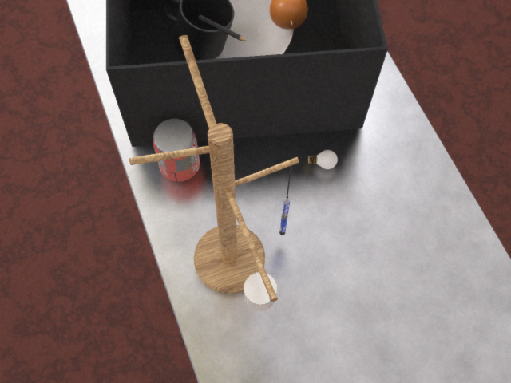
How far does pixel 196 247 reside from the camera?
992 mm

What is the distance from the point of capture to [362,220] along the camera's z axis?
1.028m

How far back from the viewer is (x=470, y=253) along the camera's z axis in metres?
1.006

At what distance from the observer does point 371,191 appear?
105.1cm

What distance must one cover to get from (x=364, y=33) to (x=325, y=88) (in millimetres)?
119

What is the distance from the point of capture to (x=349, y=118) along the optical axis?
1.067 metres

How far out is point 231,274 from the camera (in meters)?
0.971

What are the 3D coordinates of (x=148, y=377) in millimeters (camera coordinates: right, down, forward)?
(-282, 488, 1661)

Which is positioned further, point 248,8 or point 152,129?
point 248,8

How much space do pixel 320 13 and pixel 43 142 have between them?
1099 millimetres

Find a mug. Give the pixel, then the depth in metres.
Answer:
[197, 37], 1.025 metres

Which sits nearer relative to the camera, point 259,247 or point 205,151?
point 205,151

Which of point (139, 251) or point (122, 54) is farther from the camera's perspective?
point (139, 251)

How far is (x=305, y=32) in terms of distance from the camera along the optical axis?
46.71 inches

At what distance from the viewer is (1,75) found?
6.763 feet

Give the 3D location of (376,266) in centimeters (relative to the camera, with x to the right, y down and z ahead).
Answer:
(19.0, 11.9, 99.5)

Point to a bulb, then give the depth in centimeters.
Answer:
[324,159], 104.3 centimeters

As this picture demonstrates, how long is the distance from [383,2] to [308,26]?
3.715 ft

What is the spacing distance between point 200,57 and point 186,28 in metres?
0.063
